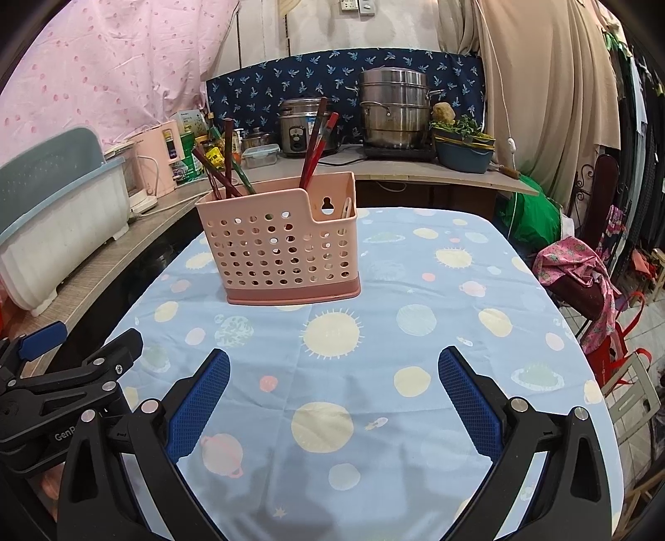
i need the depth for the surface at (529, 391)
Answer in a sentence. The surface at (529, 391) appears at a camera distance of 18.4 cm.
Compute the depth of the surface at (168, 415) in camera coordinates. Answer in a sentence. The range from the camera to the surface at (168, 415) is 6.2 cm.
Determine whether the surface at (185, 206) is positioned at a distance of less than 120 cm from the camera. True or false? True
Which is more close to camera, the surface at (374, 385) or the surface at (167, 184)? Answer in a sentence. From the camera's viewpoint, the closer of the surface at (374, 385) and the surface at (167, 184) is the surface at (374, 385).
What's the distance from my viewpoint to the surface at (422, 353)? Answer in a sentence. The camera is separated from the surface at (422, 353) by 24.6 cm.
